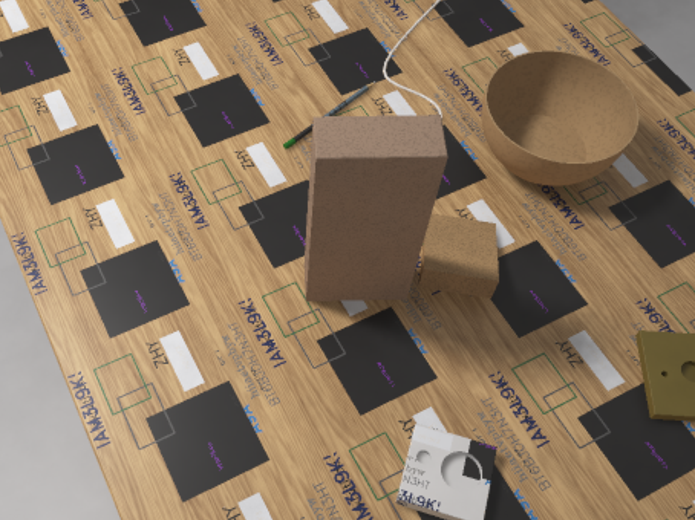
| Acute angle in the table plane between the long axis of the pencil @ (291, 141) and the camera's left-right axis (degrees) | 46 |
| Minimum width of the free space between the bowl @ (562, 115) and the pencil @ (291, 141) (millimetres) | 134 |
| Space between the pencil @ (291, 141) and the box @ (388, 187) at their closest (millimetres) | 150 |
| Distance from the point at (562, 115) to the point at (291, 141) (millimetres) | 308 |
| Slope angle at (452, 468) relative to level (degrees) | 1 |
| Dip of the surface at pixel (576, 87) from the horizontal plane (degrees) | 69 |
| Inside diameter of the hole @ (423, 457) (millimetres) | 12 |
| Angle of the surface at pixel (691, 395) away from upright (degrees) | 90 |
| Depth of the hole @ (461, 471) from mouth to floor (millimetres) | 7 |
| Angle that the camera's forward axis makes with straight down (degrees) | 32 |
